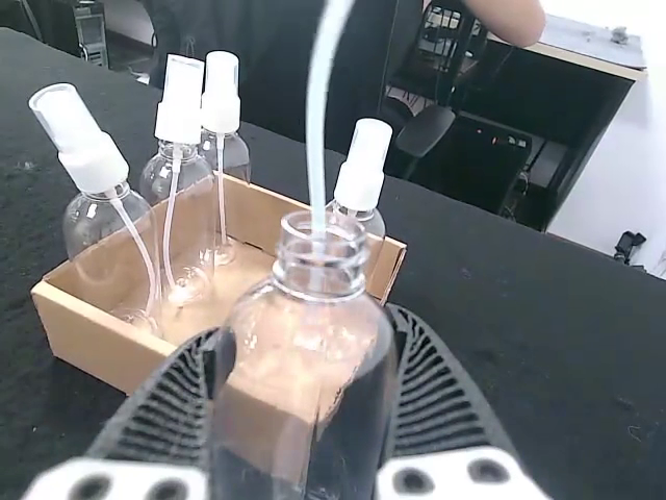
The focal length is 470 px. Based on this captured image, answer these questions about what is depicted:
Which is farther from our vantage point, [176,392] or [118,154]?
[118,154]

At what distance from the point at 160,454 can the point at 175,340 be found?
20.6cm

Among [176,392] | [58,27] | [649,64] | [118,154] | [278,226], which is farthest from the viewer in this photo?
[58,27]

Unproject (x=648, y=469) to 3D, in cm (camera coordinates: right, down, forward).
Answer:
(17.6, 12.2, 25.6)

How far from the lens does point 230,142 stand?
0.950 ft

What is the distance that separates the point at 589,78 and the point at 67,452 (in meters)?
1.63

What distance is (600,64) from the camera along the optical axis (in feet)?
4.46

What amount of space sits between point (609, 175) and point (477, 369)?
4.791 feet

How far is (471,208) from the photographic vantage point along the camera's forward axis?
438mm

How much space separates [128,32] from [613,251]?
2071 mm

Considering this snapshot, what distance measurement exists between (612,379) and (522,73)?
141.2 cm

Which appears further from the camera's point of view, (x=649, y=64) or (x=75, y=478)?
(x=649, y=64)

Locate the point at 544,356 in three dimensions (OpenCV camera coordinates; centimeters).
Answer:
(14.2, 7.3, 31.0)

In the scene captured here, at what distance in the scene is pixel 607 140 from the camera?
1.47m

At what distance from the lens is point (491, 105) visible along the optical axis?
5.165 feet

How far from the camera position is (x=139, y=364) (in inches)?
8.76

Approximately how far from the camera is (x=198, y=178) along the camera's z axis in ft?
0.87

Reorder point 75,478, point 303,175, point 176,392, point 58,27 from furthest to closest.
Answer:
point 58,27 > point 303,175 > point 176,392 > point 75,478

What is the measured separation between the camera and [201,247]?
12.21 inches

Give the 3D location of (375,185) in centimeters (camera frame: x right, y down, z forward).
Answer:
(2.4, -3.0, 23.6)

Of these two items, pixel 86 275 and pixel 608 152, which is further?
pixel 608 152

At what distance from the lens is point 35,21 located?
5.475 feet

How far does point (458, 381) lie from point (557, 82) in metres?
1.62
